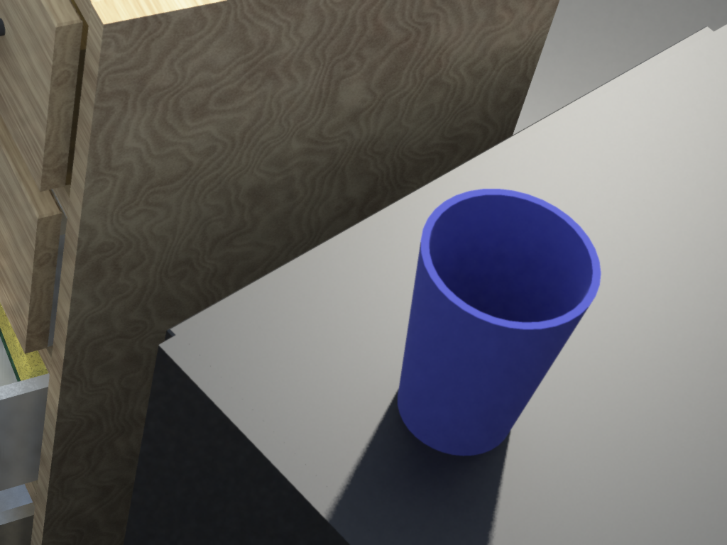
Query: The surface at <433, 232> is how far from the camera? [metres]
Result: 0.710 metres.
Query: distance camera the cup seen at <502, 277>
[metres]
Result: 0.749 metres.
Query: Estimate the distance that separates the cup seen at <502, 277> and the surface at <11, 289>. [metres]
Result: 0.319 metres.
